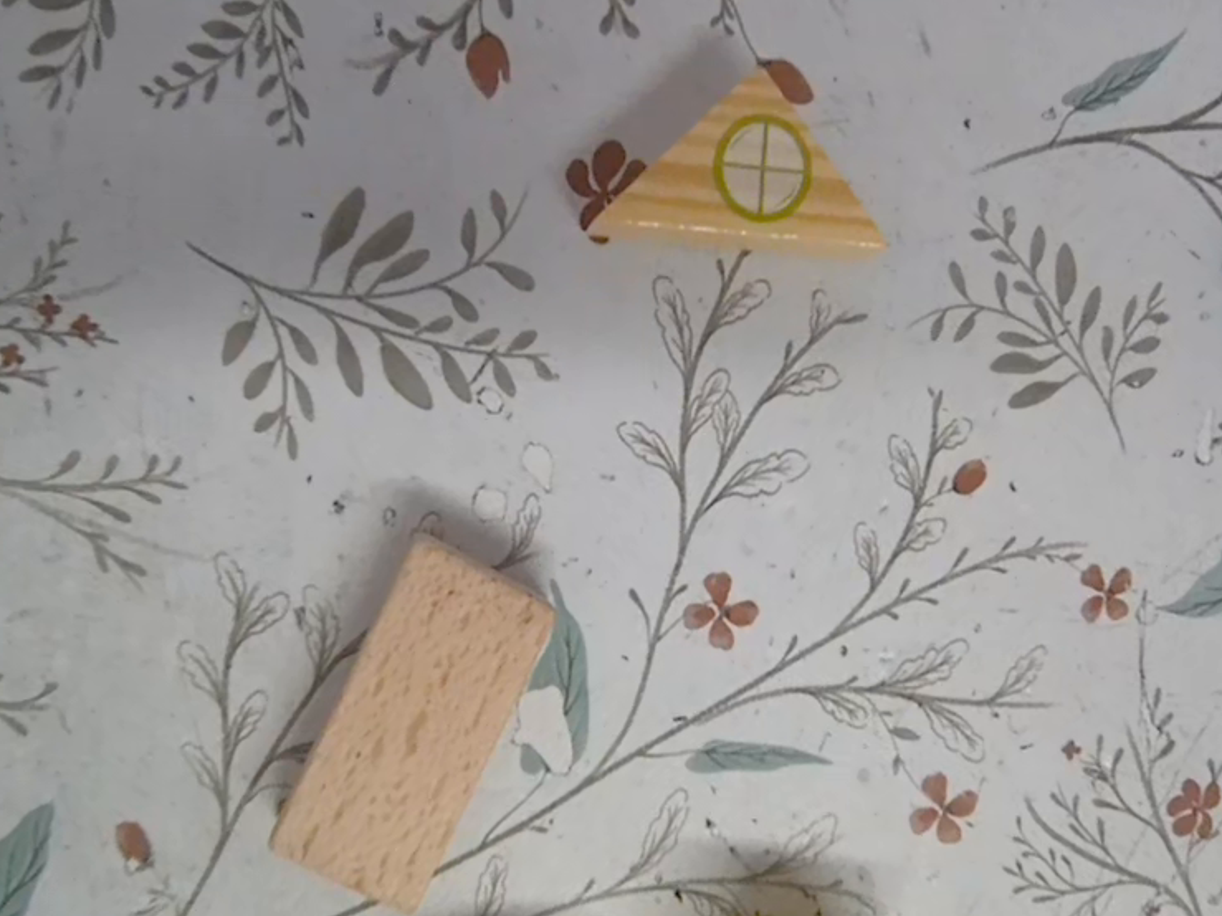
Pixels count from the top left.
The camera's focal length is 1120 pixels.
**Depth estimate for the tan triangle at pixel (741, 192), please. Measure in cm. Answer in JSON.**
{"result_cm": 20.4}

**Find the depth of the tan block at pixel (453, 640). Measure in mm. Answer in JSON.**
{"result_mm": 203}

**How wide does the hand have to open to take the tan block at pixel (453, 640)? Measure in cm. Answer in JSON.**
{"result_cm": 2.9}

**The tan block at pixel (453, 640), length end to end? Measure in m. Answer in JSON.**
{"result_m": 0.060}

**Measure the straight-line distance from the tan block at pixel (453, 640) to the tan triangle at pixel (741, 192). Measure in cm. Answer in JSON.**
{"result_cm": 9.3}

